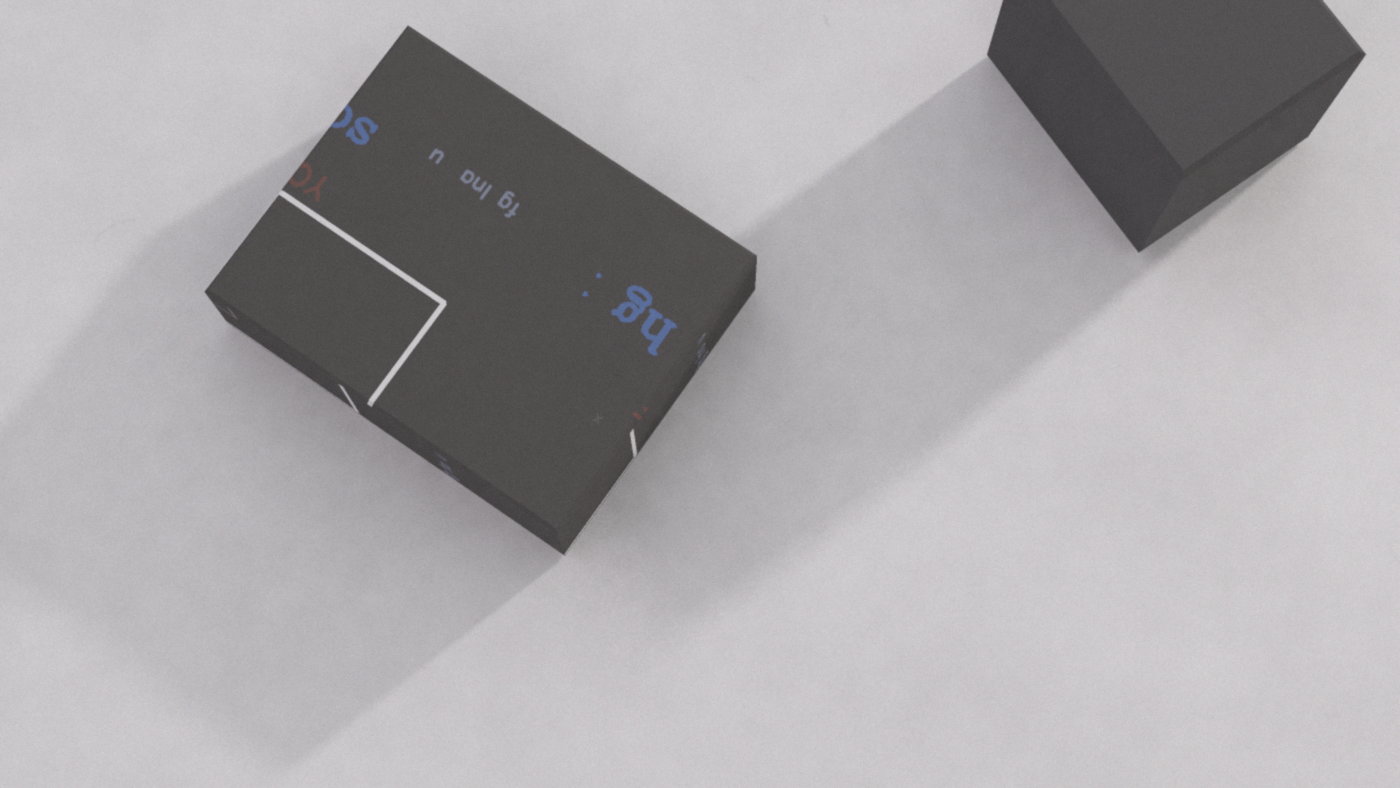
Give me the depth of pixel (675, 241). Measure in millimetres. A rough figure will do. Return JSON. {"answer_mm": 495}
Is the box at pixel (485, 288) out past 300 millimeters from the camera? Return JSON. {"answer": true}
Compute the norm of the vector from pixel (745, 158) to the box at pixel (485, 288). Measure in millimetres. A rough figure will do. Return JSON. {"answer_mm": 70}
How far is pixel (675, 241) away from pixel (508, 230) in millimetres? A rough figure will do. Return JSON. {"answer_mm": 34}
Tell me how far into the scene pixel (508, 230) sits, measured from the camera. Measure in millimetres. A rough figure will do. Return JSON. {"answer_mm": 496}
Estimate depth: pixel (1157, 615). Measure in millimetres. A rough figure will do. Return JSON. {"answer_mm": 503}
What depth does the camera see pixel (858, 436) at in millimetres? A rough figure will do. Return JSON. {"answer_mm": 513}
Distance of pixel (745, 158) from the lens in millimetres? A rough figure will do. Return JSON. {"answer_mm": 527}
